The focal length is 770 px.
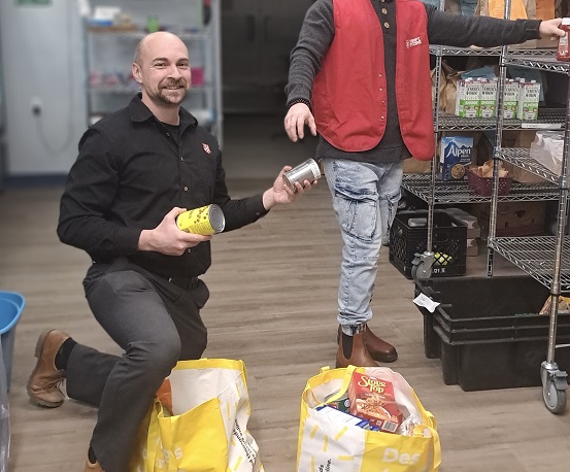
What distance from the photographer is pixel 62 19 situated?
5.85 m

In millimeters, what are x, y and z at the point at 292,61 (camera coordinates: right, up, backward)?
(24, 578, -2536)

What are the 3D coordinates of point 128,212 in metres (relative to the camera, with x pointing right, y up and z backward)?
(-0.45, 0.07, -2.22)

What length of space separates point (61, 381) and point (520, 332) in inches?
61.7

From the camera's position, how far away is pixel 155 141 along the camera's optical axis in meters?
2.23

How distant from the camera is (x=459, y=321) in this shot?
8.58ft

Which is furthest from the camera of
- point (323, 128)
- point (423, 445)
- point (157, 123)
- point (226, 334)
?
point (226, 334)

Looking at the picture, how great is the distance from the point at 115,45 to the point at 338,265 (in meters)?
2.91

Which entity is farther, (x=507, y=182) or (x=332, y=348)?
(x=507, y=182)

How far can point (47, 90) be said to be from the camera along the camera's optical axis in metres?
5.99

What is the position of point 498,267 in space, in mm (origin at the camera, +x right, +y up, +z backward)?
(1118, -165, -4003)

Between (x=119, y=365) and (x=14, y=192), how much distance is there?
4422 millimetres

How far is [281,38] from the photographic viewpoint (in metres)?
10.6

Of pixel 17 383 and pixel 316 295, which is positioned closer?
pixel 17 383

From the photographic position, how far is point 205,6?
5.86m

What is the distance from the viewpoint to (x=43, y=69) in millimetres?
5955

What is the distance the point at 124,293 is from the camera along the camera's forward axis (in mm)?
2181

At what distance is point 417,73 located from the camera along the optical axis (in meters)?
2.69

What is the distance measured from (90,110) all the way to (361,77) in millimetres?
3821

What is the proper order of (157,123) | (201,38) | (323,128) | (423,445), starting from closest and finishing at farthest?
(423,445) → (157,123) → (323,128) → (201,38)

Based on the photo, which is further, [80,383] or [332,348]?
[332,348]

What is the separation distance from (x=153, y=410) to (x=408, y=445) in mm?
670

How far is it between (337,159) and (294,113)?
1.35 feet
